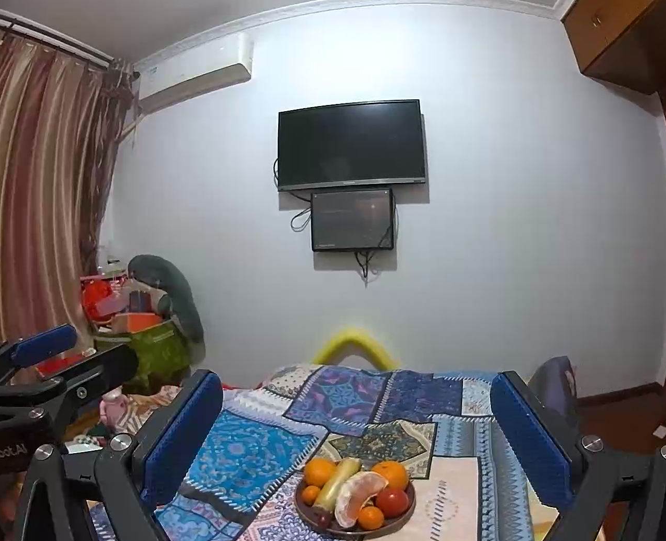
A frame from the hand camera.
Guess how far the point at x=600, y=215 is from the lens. 1.27 m
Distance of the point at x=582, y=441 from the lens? 0.06 m
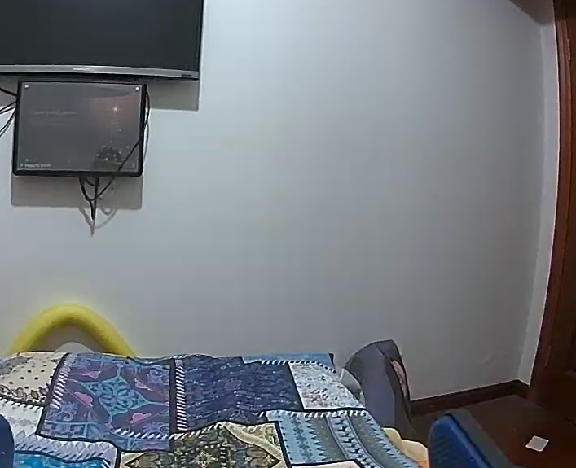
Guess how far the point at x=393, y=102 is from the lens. 1.83 m
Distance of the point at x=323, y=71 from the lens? 1.70 m
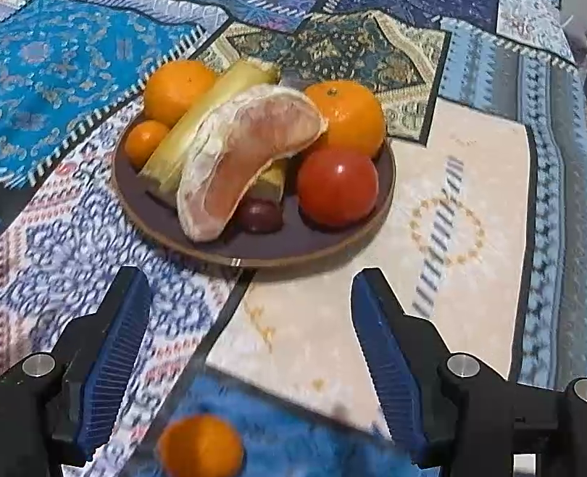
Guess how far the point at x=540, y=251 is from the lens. 0.28 m
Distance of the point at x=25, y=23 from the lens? 0.38 m
